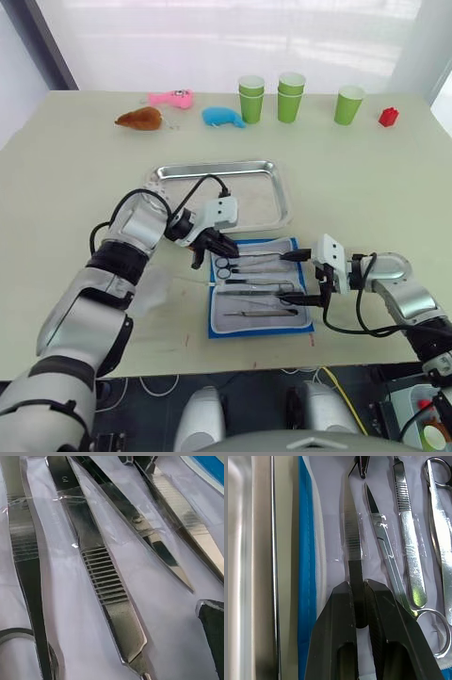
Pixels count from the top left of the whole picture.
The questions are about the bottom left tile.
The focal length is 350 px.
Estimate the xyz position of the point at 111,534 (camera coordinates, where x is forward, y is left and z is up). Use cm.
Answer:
(12.9, 0.1, 1.2)

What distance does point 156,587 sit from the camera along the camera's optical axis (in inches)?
4.53

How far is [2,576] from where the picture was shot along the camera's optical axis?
11.1 centimetres

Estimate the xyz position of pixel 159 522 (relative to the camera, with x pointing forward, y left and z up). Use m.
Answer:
(0.135, -0.017, 0.016)

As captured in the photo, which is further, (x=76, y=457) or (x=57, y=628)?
(x=76, y=457)

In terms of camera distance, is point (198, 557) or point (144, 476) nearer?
point (198, 557)

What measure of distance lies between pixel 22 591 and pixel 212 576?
61 mm

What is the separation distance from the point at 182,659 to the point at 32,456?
113 millimetres

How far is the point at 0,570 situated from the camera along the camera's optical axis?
113mm

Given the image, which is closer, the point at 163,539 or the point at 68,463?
the point at 163,539

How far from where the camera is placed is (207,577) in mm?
119

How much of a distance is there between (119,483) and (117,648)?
75 mm

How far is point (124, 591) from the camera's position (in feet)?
0.369

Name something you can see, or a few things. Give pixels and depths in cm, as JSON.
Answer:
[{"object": "instruments", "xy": [27, 589], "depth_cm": 10.9}]

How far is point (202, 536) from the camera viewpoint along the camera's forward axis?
131 mm

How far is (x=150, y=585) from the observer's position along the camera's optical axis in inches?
4.54

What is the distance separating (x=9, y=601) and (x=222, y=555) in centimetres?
7.2

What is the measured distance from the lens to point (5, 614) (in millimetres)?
102
